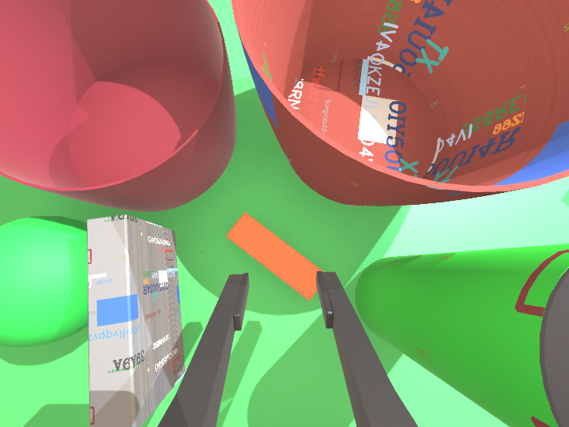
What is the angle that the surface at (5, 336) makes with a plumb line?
About 41°
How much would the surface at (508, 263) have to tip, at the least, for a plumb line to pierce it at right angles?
About 90°
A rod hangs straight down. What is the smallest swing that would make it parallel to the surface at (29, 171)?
About 2°
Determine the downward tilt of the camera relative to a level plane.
About 79°
